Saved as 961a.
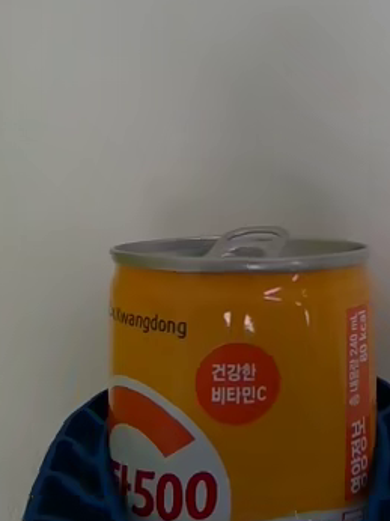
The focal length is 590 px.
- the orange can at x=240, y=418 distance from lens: 10.4 cm
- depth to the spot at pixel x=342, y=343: 10.8 cm
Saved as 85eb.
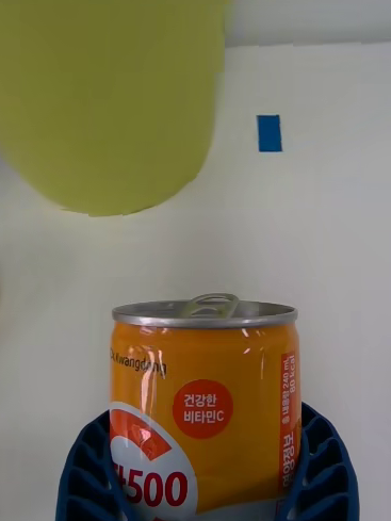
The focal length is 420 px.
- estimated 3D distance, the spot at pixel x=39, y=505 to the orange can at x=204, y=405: 20.3 cm
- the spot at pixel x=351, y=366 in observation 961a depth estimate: 10.9 cm
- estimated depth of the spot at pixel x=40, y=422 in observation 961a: 18.6 cm
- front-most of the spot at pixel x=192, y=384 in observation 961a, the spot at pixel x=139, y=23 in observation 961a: the spot at pixel x=192, y=384 in observation 961a
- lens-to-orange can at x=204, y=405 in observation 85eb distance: 8.7 cm
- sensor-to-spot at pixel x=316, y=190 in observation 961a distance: 14.9 cm
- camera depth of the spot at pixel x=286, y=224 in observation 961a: 15.3 cm
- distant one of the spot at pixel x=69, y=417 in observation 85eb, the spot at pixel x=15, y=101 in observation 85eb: the spot at pixel x=69, y=417 in observation 85eb
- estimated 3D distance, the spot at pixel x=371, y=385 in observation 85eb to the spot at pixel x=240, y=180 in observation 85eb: 16.9 cm
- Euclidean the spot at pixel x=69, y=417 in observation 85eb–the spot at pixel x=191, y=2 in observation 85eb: 22.9 cm
